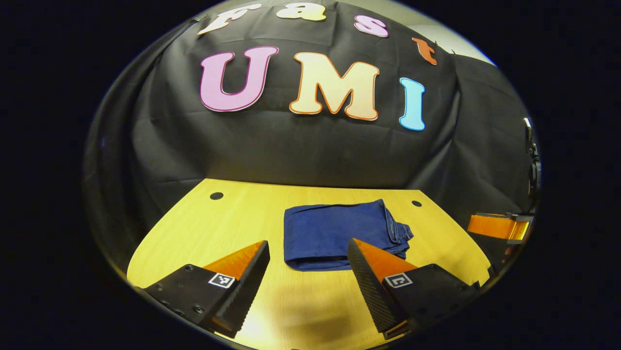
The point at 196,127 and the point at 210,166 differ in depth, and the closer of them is the point at 196,127.
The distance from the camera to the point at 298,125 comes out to 52.1 cm.
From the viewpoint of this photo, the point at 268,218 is 44.8 cm away.
